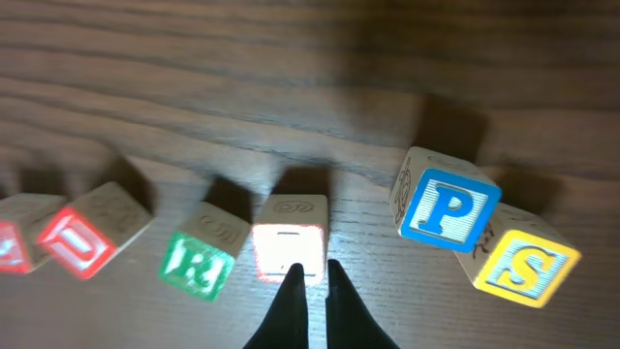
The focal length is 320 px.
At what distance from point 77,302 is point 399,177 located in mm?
215

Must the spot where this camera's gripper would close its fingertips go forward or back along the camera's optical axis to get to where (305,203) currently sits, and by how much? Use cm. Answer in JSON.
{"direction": "forward", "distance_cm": 5.2}

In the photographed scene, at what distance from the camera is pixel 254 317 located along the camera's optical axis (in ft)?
0.615

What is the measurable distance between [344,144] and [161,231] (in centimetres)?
11.2

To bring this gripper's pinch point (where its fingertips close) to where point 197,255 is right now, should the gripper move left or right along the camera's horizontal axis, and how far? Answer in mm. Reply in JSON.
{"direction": "left", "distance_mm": 49}

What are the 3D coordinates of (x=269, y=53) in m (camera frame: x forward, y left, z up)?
(0.136, 0.016, 0.052)

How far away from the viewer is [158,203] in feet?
0.552

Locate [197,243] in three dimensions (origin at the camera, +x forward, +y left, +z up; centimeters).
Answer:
(13.8, 4.8, -3.1)

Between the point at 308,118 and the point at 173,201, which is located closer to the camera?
the point at 308,118

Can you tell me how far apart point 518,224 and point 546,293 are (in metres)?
0.030

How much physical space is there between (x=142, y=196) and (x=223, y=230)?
0.053 m

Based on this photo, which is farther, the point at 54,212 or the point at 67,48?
the point at 54,212

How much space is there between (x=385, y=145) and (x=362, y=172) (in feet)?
0.053

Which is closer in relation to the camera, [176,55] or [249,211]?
[176,55]

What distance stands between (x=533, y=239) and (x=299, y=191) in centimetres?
9.9

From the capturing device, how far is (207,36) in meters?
0.137

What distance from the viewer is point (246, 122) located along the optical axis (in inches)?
5.81

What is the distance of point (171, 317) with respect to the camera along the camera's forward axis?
195 mm

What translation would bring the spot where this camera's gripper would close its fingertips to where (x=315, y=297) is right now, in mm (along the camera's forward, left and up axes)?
(82, -5, -35)

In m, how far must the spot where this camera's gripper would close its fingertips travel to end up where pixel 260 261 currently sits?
0.046

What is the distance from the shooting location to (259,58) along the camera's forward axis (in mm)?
137

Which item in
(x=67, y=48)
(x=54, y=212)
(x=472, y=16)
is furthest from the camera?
(x=54, y=212)

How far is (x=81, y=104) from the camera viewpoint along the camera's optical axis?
0.154 m

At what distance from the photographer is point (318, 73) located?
136 millimetres

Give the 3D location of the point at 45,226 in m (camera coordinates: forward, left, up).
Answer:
(0.160, 0.135, -0.028)

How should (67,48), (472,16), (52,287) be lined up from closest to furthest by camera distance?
(472,16)
(67,48)
(52,287)

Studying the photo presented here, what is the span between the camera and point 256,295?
7.15 inches
